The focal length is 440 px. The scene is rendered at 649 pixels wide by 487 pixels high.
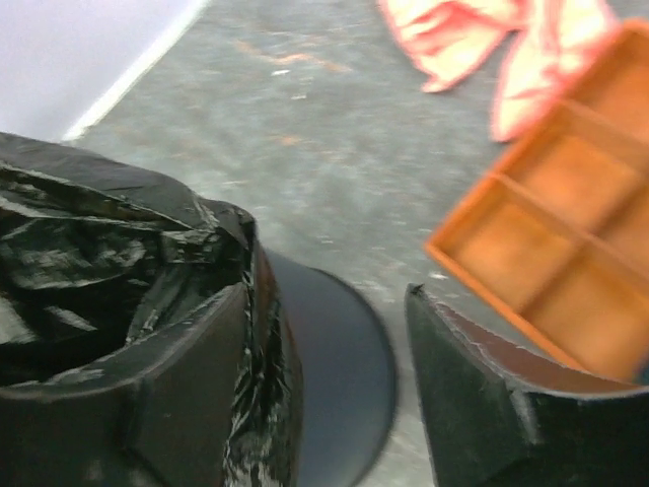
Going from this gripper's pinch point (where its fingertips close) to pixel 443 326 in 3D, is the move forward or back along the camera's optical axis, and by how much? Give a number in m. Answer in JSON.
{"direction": "back", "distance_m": 0.046}

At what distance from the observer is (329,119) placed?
49.6 centimetres

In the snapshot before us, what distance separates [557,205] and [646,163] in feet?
0.234

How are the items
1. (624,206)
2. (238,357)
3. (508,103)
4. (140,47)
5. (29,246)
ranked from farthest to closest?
(140,47) → (508,103) → (624,206) → (29,246) → (238,357)

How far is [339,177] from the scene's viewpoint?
1.551ft

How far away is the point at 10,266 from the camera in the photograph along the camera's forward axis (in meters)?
0.240

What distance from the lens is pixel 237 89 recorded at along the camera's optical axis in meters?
0.557

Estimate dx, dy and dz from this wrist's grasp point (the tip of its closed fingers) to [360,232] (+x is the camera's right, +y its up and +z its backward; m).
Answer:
(0.037, 0.028, -0.299)

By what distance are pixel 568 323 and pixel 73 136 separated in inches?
27.80

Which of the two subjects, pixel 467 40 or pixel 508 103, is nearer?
pixel 508 103

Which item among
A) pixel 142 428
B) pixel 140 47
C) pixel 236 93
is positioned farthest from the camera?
pixel 140 47

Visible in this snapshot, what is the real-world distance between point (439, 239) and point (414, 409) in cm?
15.3

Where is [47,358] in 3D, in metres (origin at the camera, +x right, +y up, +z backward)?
(-0.153, -0.064, -0.242)

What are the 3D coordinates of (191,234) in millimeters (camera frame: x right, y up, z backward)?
(-53, 3, -176)

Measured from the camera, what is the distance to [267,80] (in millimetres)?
543

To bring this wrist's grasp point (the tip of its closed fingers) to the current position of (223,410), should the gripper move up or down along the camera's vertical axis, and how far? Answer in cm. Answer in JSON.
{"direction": "down", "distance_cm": 2.6}

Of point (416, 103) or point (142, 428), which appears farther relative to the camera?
point (416, 103)

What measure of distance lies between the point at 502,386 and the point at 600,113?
412 mm

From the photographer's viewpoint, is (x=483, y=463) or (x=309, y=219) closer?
(x=483, y=463)

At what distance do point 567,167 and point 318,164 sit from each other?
0.802ft

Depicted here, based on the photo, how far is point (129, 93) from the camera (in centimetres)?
62.9

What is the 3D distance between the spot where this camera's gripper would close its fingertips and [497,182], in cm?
27.5

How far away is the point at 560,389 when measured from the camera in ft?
0.203

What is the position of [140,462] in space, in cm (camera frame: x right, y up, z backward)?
(-2.8, -3.3, -6.6)

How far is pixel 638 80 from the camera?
381 millimetres

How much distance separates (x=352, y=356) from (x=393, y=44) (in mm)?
342

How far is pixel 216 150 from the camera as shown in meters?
0.544
